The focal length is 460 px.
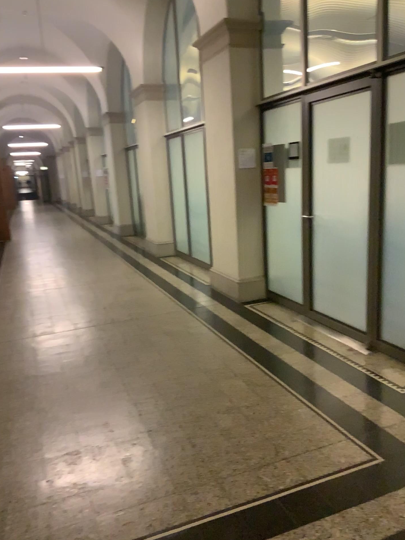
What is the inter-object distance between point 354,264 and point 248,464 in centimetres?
197

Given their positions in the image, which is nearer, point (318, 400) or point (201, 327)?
point (318, 400)

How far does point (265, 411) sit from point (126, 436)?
2.87ft

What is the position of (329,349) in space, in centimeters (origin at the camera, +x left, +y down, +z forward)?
(-105, 65, 377)

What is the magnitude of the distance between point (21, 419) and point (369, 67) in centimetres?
342

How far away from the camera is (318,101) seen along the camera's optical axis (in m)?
3.87

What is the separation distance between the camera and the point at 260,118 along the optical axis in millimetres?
4851

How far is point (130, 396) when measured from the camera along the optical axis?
3181mm

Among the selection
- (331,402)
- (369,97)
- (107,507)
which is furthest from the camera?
(369,97)

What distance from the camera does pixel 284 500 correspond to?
6.95ft

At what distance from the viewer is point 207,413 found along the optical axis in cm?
291

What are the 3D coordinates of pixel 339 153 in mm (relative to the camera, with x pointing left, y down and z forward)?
(-1133, -965, 3736)

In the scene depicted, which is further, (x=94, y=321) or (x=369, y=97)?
(x=94, y=321)

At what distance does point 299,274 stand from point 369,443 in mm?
2191

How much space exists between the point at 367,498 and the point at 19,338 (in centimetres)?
344

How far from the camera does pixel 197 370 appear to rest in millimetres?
3543

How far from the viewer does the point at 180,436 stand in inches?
105

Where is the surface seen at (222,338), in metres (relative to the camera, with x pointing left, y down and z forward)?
(-0.18, 0.63, 4.18)

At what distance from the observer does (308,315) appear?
4475 millimetres

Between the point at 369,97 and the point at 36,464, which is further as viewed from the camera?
the point at 369,97

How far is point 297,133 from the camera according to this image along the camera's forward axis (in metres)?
4.20

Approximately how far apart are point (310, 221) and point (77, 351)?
2414 millimetres

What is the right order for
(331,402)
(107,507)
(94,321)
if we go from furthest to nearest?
(94,321), (331,402), (107,507)
